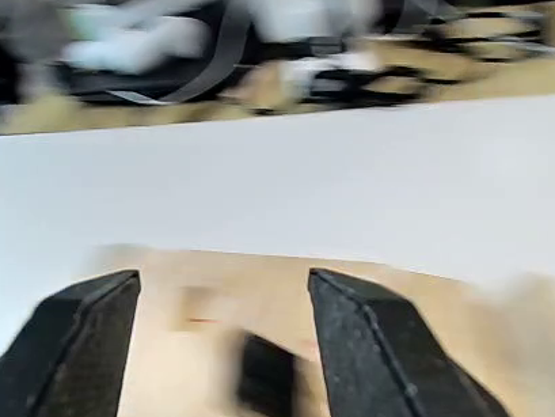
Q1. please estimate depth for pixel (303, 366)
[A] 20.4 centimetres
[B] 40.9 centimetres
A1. [A]

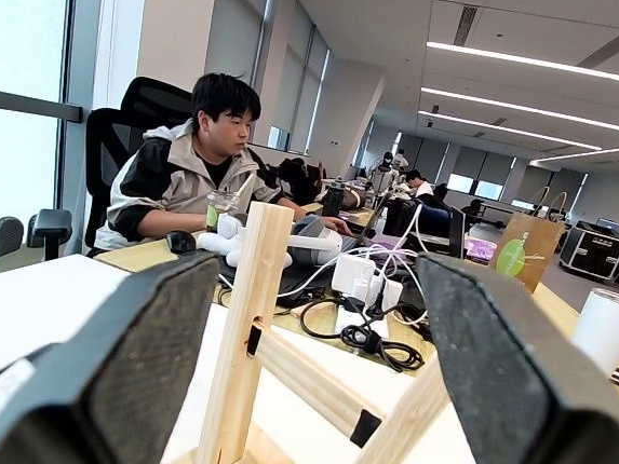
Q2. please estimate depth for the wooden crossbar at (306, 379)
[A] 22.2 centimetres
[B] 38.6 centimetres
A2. [A]

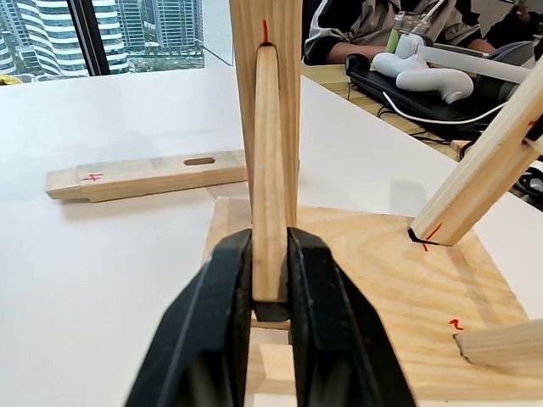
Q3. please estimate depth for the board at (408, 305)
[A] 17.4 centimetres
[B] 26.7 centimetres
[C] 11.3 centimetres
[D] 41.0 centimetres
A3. [A]

